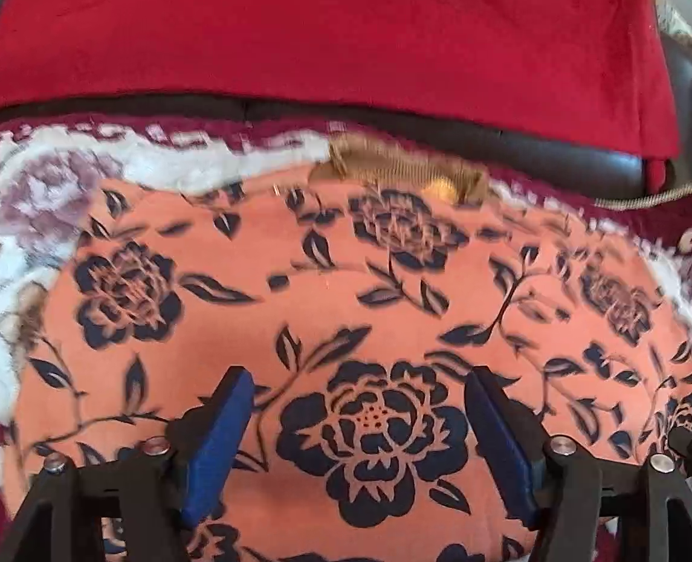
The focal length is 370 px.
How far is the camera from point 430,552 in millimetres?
109

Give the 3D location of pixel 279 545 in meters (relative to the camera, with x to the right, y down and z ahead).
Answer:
(-0.025, 0.096, 0.109)

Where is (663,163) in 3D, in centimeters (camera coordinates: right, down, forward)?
(52.8, -19.2, 42.8)

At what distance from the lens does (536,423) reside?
0.258ft

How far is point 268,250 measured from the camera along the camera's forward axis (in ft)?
0.65

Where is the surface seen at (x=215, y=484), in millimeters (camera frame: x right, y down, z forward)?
(-31, 48, 74)

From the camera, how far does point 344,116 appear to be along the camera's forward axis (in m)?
0.41

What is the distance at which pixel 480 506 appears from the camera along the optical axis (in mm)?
122

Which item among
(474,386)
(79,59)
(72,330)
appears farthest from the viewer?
(79,59)

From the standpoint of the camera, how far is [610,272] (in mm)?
233

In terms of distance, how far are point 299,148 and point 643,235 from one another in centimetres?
48.0

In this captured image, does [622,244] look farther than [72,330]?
Yes

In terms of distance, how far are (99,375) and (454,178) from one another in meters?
0.28

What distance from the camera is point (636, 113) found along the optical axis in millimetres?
406

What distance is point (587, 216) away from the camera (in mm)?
387

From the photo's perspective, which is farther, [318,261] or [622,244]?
[622,244]

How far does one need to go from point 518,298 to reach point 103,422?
0.22 m

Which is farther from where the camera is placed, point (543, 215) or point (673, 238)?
point (673, 238)

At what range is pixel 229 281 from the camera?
0.18 m

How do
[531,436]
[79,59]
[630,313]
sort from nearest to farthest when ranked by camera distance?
[531,436] < [630,313] < [79,59]

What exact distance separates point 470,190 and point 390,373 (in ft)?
0.61

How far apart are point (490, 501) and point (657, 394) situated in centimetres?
13.6

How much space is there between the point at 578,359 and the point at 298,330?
151mm
